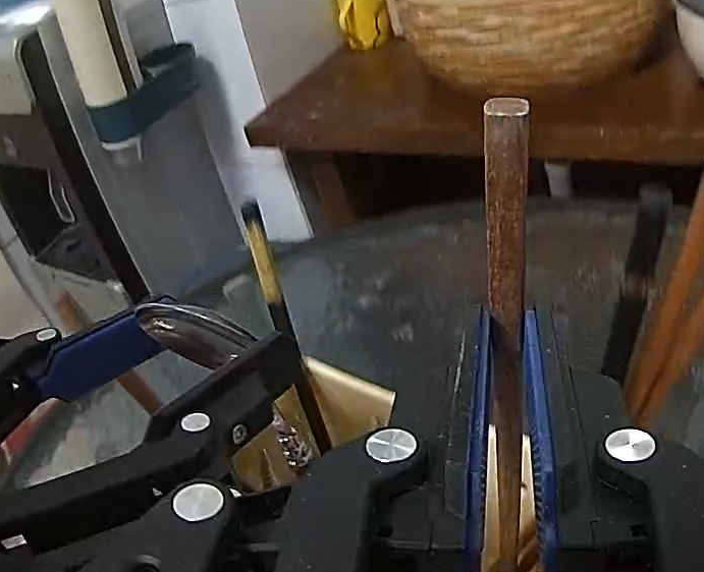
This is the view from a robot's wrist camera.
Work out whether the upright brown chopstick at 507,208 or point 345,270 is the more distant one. Point 345,270
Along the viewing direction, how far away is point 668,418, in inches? 14.3 in
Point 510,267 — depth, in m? 0.118 m
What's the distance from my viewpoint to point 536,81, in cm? 69.1 cm
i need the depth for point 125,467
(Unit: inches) 5.0 in
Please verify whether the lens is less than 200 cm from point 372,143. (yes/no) Yes
